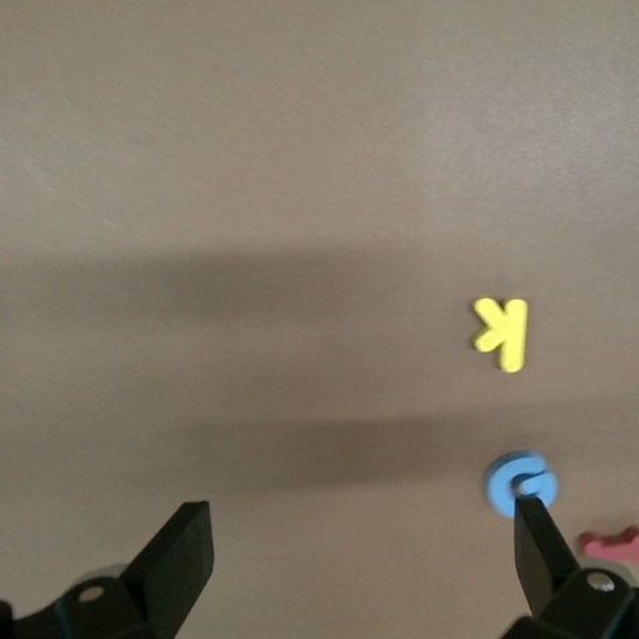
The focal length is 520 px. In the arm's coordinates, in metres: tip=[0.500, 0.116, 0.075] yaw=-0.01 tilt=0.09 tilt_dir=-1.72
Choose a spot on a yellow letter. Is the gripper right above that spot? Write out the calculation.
Yellow letter: at (505, 332)
Spot straight below the gripper: (374, 415)
Gap right in the image ≈ 0.058 m
Gap up in the image ≈ 0.042 m
Image right, in the arm's axes = (cos(yaw), sin(yaw)) = (cos(-0.01), sin(-0.01)) = (1.000, -0.010)
Image up, in the arm's axes = (-sin(yaw), cos(yaw)) = (0.010, 1.000)
Move = gap right * image right + gap up * image up = 0.058 * (1.000, -0.010) + 0.042 * (0.010, 1.000) = (0.058, 0.041) m
New position = tip + move = (0.500, 0.116) + (0.058, 0.041) = (0.558, 0.157) m
Distance to move = sqrt(0.058^2 + 0.041^2) = 0.071 m
Lined up (within 0.02 m)? 0.071 >= 0.02, so no
